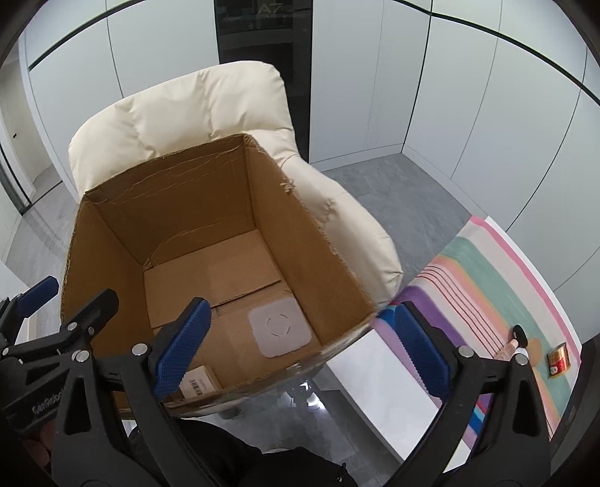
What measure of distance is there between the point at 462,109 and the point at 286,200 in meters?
1.27

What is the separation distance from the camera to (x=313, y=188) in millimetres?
401

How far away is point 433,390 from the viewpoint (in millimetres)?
61

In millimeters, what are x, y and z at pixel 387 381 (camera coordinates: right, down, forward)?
(120, 203, 258)

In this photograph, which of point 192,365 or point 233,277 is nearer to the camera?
point 192,365

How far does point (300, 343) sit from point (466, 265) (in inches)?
13.69

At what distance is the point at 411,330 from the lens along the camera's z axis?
88 millimetres

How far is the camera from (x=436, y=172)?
4.091ft

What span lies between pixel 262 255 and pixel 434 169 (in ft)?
4.33

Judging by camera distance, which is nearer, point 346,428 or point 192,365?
point 192,365

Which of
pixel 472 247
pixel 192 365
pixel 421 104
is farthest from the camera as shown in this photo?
pixel 421 104

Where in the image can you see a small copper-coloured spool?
[558,360]

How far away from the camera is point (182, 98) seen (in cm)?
37.9

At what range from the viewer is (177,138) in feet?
1.35

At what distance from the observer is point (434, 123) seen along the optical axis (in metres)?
1.10

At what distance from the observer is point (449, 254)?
395 millimetres

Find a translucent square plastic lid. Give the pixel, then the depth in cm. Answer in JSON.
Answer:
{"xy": [279, 326], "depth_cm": 32.2}

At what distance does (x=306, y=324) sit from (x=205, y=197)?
0.26 meters

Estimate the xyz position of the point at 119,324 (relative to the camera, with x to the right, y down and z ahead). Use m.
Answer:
(-0.253, 0.124, 0.230)
